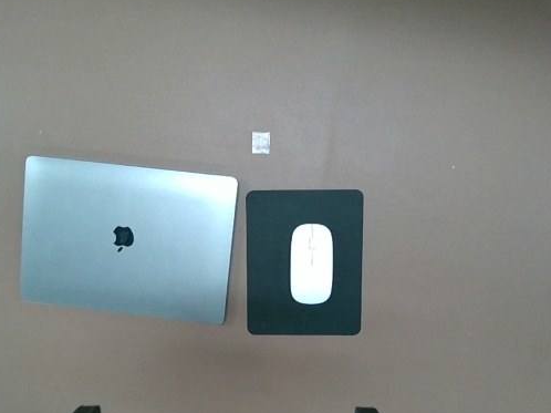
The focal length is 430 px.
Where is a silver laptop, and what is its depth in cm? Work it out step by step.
Location: (121, 238)
Opposite edges: (22, 229), (230, 250)
Size in pixels = sqrt((230 - 22)**2 + (250 - 229)**2) = 209 px
True size ~ 30.4 cm
Depth = focal length * true size / size in pixels = 430 * 30.4 / 209 = 62.5 cm
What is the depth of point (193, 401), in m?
0.64
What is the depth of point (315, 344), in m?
0.62
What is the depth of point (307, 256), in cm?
60.8
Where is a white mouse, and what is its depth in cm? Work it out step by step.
Location: (312, 241)
Opposite edges: (311, 224), (311, 303)
Size in pixels = 303 - 224 = 79 px
True size ~ 11.4 cm
Depth = focal length * true size / size in pixels = 430 * 11.4 / 79 = 62.1 cm
